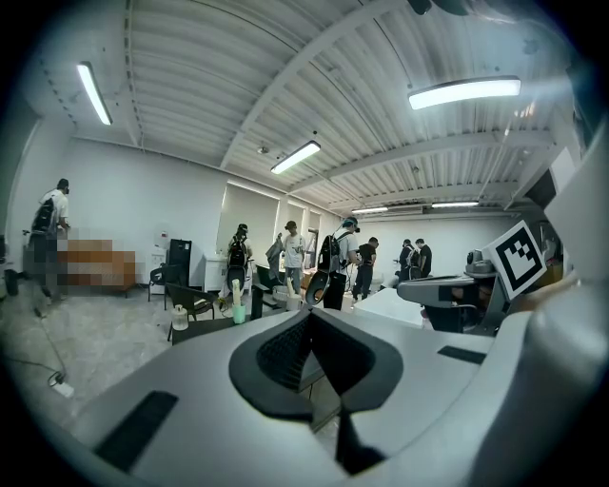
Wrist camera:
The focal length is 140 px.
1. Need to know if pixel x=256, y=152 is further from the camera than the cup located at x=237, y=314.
Yep.
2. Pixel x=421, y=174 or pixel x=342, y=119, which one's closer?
Pixel x=342, y=119.
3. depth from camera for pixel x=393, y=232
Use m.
4.65 m.
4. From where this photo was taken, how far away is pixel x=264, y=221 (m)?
3.80 m.
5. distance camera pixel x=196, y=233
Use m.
2.55 m.
